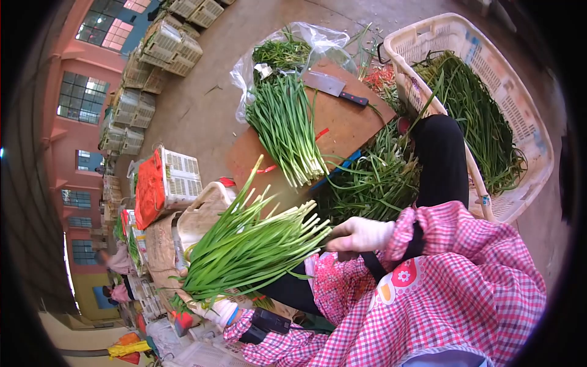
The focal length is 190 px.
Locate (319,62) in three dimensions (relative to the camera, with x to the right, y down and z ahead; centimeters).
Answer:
(12.4, -44.9, 61.5)

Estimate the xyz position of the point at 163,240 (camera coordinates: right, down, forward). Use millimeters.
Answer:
(-812, 400, 994)

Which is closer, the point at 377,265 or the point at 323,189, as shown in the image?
the point at 377,265

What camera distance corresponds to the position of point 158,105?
7.493 ft

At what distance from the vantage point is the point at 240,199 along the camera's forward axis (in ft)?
1.112

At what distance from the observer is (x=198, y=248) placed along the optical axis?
0.305m

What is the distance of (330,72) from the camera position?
590mm

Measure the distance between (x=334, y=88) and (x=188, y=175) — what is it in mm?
1190

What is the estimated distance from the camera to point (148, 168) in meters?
1.247

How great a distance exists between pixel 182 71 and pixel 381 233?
2.491 meters

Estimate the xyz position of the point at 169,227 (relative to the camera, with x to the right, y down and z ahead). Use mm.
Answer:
(-773, 314, 1027)

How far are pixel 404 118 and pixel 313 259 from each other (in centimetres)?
69.3

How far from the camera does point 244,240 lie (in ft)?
0.995

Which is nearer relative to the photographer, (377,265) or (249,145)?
(377,265)

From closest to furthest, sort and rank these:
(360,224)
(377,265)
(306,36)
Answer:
(360,224) → (377,265) → (306,36)

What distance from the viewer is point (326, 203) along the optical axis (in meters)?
0.676

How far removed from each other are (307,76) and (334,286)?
2.295ft

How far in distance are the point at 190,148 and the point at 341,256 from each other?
164.3 cm

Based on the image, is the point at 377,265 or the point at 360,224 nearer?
the point at 360,224

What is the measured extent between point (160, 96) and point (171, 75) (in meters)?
0.521

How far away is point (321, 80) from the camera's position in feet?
1.982

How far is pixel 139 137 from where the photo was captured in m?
2.573

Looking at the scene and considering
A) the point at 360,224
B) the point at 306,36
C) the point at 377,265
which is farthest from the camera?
the point at 306,36
